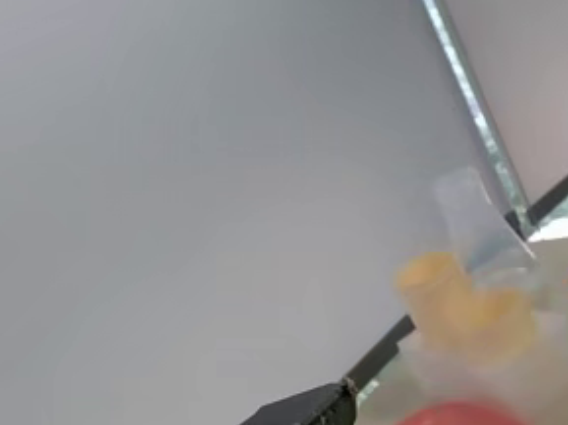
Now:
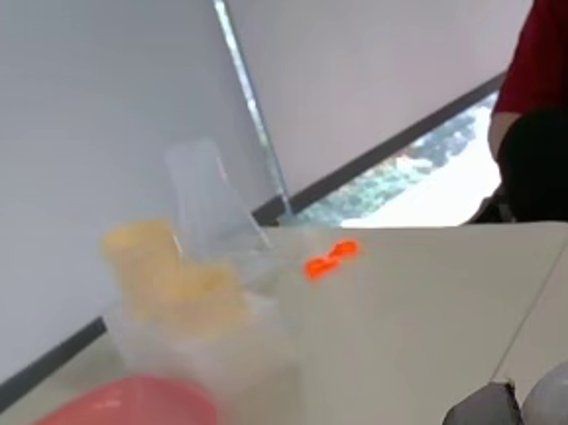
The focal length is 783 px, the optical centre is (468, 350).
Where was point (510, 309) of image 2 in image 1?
out of view
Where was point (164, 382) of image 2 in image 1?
[470, 407]
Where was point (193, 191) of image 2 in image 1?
[460, 218]
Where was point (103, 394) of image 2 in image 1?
[415, 423]
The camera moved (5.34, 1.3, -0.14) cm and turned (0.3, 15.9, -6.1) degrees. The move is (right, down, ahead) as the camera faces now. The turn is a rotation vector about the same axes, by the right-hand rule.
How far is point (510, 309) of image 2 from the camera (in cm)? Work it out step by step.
In image 1: out of view, so can't triangulate
Estimated depth: about 61.2 cm
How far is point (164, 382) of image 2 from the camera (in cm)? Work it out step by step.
In image 1: (470, 407)
Lens distortion: small
With the camera's turn undone = (470, 407) rotated by (-0.3, -15.9, 6.1) degrees = (241, 401)
Shift in x = 241 - 164 = 77 px
Pixels from centre = 241 - 468 = -227 px
Depth = (focal length * move right - pixels from centre * move ahead) / shift = (783 * 5.34 - (-227) * (-0.14)) / 77 = (4181.22 - 31.78) / 77 = 4149.44 / 77 = 53.9 cm
